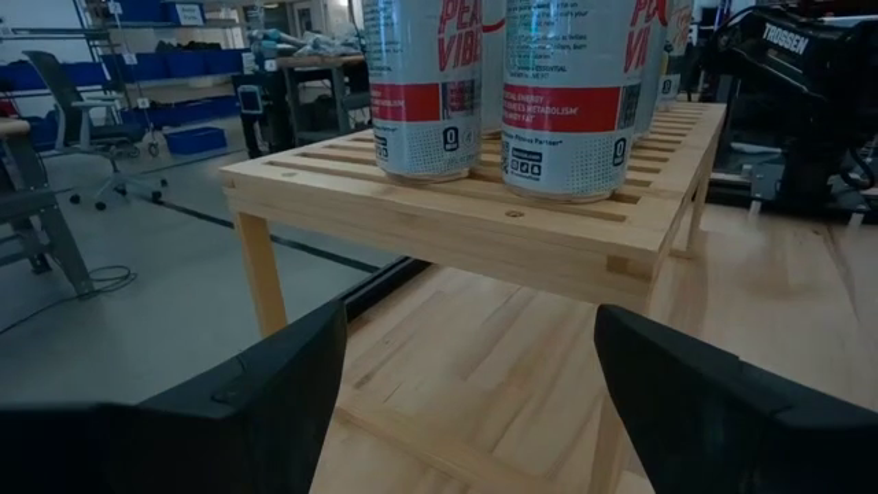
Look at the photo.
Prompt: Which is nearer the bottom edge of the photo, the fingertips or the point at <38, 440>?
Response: the point at <38, 440>

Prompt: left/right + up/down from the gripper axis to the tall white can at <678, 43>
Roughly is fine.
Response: right 8 inches, up 4 inches

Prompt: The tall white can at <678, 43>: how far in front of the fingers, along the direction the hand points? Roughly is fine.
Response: approx. 13 inches

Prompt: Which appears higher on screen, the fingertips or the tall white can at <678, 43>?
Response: the tall white can at <678, 43>

